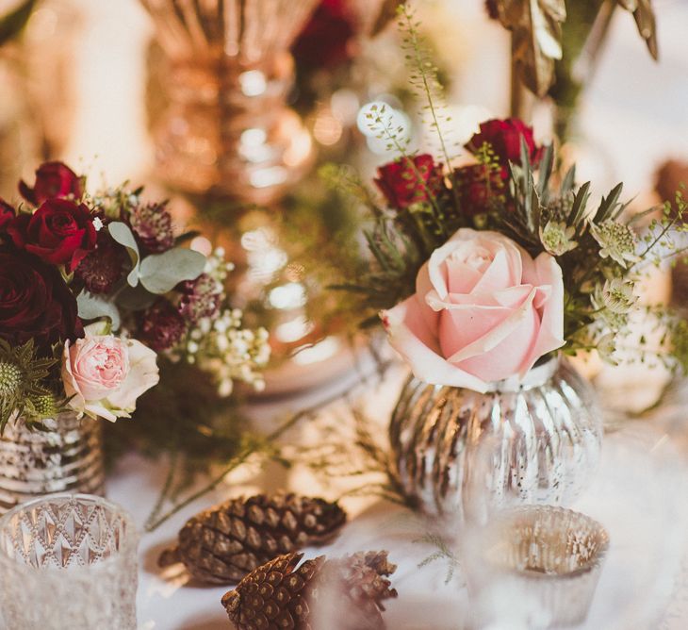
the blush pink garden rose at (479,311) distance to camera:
604 mm.
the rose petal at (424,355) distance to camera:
613 mm.
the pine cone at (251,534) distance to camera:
672 mm.
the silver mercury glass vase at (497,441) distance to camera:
645 mm.
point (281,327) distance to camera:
846 mm.
